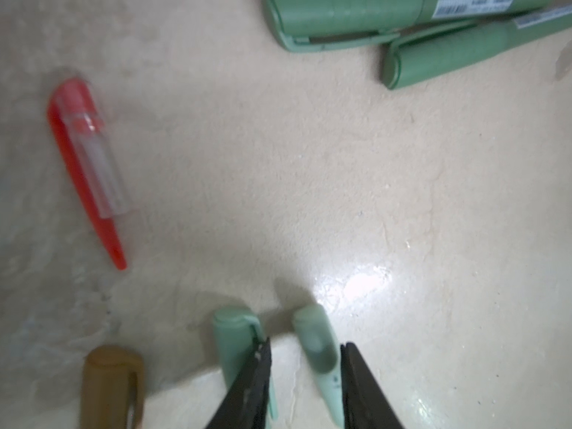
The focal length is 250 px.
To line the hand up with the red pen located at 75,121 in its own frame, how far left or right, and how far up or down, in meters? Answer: left: 0.065 m, up: 0.078 m
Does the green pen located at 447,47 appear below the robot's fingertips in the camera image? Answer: no
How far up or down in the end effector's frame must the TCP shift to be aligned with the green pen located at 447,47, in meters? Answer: up: 0.099 m
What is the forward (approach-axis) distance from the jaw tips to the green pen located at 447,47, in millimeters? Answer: 53 mm
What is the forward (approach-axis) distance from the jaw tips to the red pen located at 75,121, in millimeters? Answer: 15 mm
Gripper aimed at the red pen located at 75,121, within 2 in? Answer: no
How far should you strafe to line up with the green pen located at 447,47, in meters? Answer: right: 0.057 m
